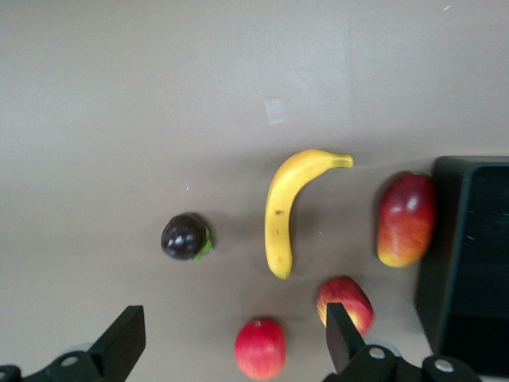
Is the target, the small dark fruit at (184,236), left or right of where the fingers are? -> left
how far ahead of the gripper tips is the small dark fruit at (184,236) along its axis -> 0.236 metres
